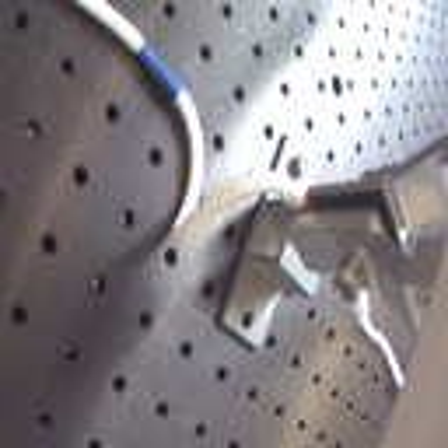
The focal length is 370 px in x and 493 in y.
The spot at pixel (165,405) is zero centimetres above the table.
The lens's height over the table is fifteen centimetres.
